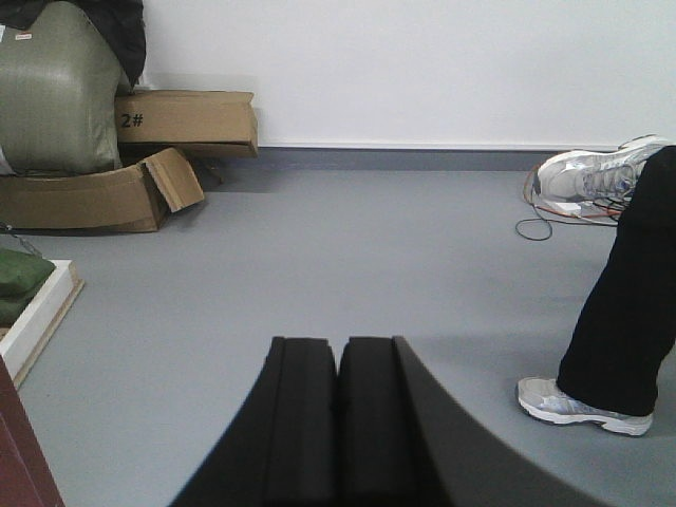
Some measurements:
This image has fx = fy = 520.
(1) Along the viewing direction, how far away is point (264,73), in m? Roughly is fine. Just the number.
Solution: 2.16
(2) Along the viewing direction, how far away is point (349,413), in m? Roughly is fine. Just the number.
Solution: 0.10
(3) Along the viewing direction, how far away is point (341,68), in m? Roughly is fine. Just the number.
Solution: 2.15
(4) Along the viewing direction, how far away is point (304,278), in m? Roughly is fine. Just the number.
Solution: 1.68
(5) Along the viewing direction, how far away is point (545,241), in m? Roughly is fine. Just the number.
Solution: 1.90
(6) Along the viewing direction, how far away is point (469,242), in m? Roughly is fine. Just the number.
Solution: 1.88
